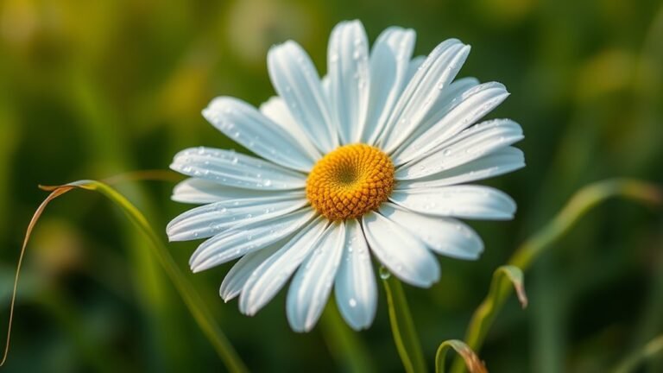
Tell me the distance between the daisy flower @ (348, 176) and the flower disc floret @ (350, 181).
=> 0.002 metres
Determine the distance from the white daisy petal @ (231, 216) to the spot at (422, 156).
A) 0.062 metres
B) 0.017 metres
C) 0.032 metres
D) 0.009 metres
=> C
What distance is the flower disc floret from the camera at?
A) 0.381 metres
B) 0.210 metres
=> B
From the camera, how far is the spot at (422, 156)?
A) 0.205 metres
B) 0.126 metres
=> A
Camera-to-daisy flower range?
A) 0.212 metres
B) 0.335 metres
C) 0.135 metres
=> A
Checking: how far is the white daisy petal @ (231, 216) from my camera right now?
A) 0.117 metres
B) 0.206 metres
=> B
How far are the spot at (377, 214) and the spot at (328, 115) from each other?
A) 0.065 metres
B) 0.293 metres
C) 0.138 metres
D) 0.031 metres
=> D
Need depth of the spot at (423, 118) from the camera.
A) 0.208 metres
B) 0.445 metres
=> A
